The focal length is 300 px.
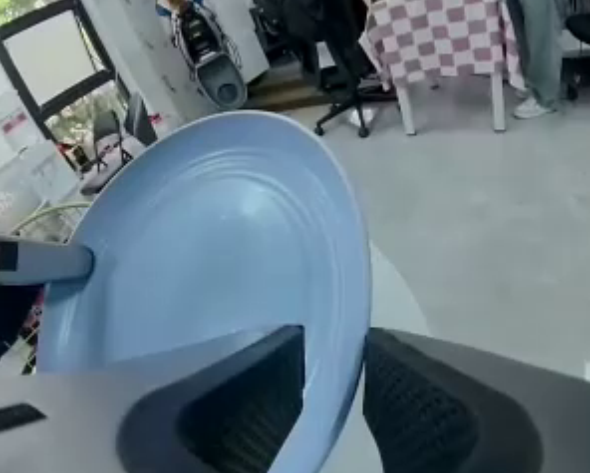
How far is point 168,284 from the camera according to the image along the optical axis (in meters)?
0.185

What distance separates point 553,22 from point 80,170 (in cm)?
337.6

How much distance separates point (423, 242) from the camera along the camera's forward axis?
1.032 m

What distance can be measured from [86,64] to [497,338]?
3.558 metres

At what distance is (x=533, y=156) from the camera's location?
1.016 m

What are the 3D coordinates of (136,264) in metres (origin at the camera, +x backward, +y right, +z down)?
(-0.195, -0.105, 0.021)

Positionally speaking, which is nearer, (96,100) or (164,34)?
(164,34)

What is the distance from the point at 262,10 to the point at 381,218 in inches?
50.80

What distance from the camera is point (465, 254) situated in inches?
36.04

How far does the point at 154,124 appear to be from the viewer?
8.601 ft

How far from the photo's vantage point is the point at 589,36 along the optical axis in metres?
0.814

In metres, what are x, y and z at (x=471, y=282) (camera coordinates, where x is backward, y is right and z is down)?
(-0.848, 0.539, 0.159)

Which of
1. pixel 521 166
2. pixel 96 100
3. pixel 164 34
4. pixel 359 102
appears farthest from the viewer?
pixel 96 100

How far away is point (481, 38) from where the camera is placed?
936 mm

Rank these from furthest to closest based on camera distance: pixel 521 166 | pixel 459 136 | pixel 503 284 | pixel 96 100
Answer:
pixel 96 100 > pixel 459 136 > pixel 521 166 > pixel 503 284

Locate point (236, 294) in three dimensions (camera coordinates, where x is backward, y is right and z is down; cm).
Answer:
(-16.7, -3.2, 3.2)

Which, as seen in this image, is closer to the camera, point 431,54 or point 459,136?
point 431,54

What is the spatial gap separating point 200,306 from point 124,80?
10.666 feet

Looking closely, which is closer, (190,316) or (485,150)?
(190,316)

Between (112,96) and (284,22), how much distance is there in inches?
85.22

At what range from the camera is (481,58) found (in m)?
0.996

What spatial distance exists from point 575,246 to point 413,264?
0.540m

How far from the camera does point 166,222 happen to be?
0.643ft
